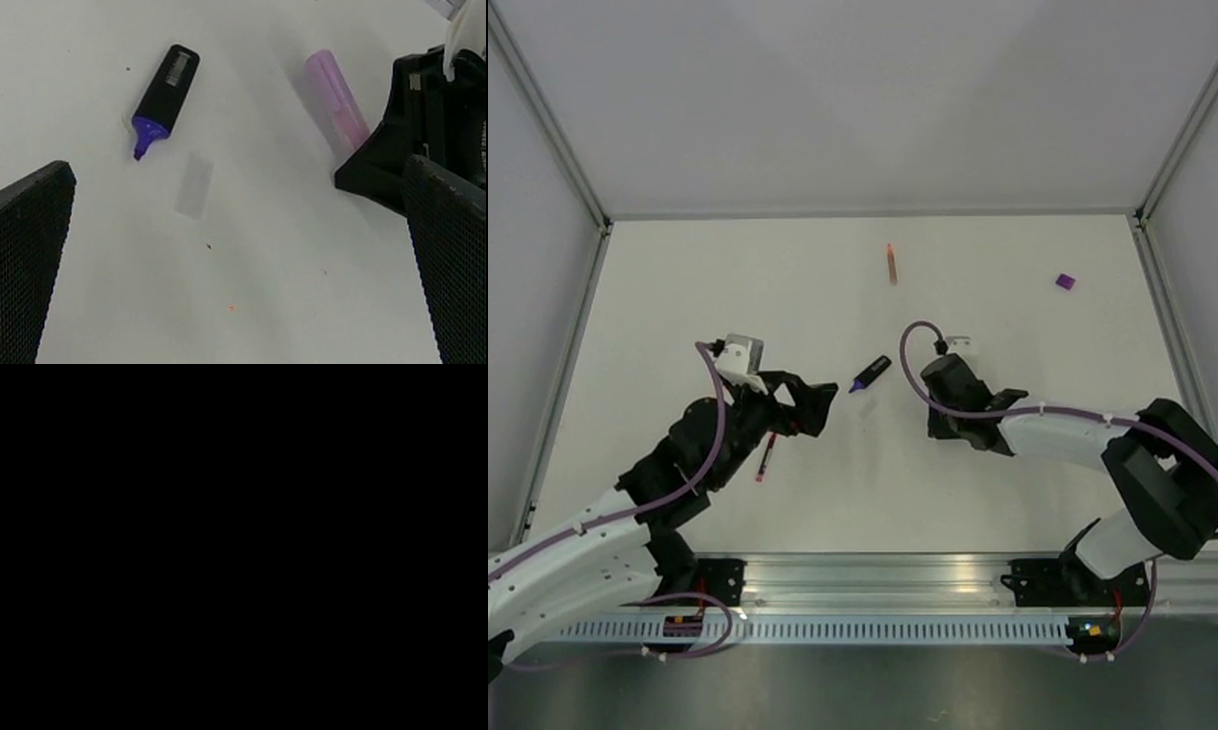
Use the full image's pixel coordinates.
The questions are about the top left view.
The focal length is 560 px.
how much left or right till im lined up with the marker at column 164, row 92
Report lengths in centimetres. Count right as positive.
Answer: -5.0
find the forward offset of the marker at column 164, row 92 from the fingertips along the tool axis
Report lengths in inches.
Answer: 6.7
